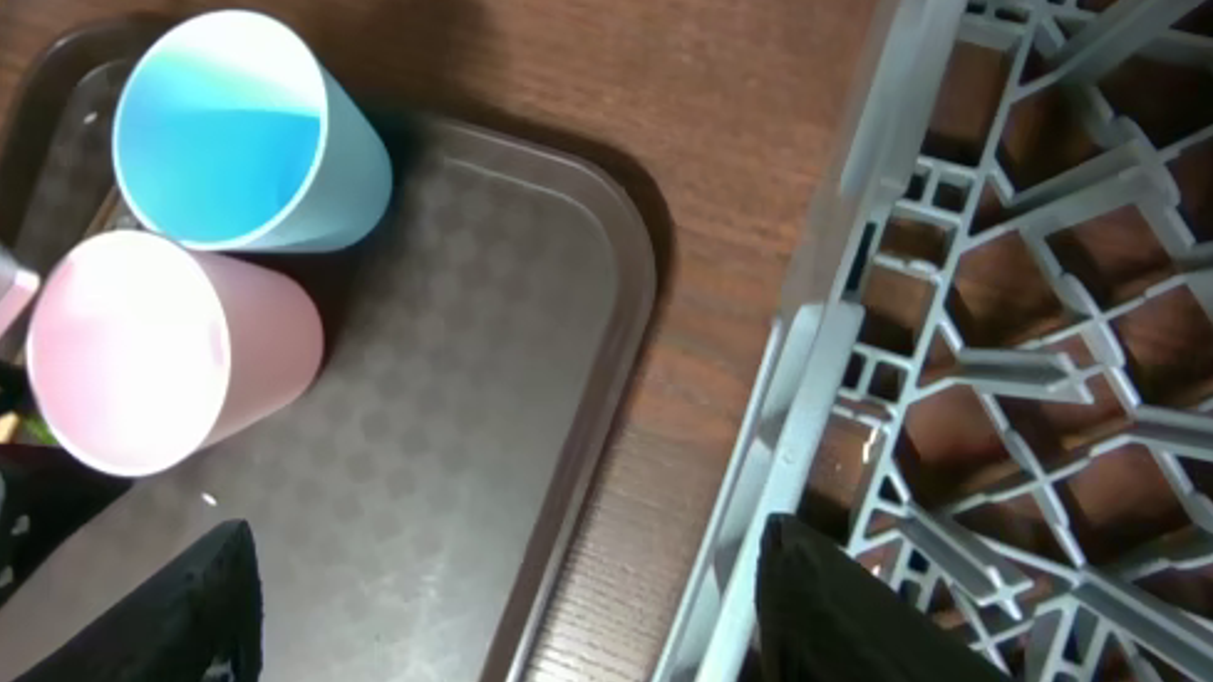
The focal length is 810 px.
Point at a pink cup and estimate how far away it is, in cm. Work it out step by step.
Location: (172, 333)
Opposite edges: (38, 400), (280, 274)
Size in the image = sqrt((280 - 38)^2 + (400 - 274)^2) = 273 px
Actual size ≈ 8.9 cm
Depth = focal length * actual size / size in the image = 810 * 8.9 / 273 = 26.4 cm
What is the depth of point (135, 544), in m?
0.34
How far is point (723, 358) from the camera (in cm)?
29.6
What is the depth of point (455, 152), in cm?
32.2
